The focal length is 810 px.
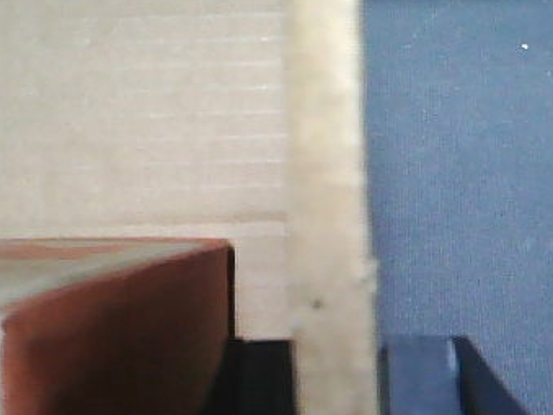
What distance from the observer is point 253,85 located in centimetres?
25.9

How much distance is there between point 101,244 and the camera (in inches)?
8.65

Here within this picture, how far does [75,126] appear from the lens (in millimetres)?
265

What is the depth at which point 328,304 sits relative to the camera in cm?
8.0

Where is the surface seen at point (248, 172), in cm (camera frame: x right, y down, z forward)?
(-0.9, -1.1, 25.7)

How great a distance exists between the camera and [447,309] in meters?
0.487

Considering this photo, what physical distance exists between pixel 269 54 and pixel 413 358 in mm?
176

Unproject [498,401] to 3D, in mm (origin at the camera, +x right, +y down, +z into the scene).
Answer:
(25, 22, 91)

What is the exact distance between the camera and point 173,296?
164 mm

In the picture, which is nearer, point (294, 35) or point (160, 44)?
point (294, 35)

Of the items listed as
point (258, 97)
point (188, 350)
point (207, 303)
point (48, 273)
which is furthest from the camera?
point (258, 97)

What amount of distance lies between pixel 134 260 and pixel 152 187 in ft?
0.363

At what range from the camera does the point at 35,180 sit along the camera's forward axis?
0.868 ft

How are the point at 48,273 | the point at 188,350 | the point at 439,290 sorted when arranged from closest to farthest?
the point at 48,273, the point at 188,350, the point at 439,290

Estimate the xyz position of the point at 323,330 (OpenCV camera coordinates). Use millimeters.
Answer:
(5, 12, 80)

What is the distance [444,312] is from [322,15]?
1.390ft

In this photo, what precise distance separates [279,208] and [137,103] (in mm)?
57

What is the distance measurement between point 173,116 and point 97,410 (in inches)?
5.67

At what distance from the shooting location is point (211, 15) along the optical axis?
0.261 meters

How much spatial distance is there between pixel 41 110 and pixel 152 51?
0.131ft

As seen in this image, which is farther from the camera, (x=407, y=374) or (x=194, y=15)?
(x=194, y=15)

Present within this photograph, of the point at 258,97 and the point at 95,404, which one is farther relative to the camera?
the point at 258,97

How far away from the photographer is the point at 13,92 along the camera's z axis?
0.268 meters
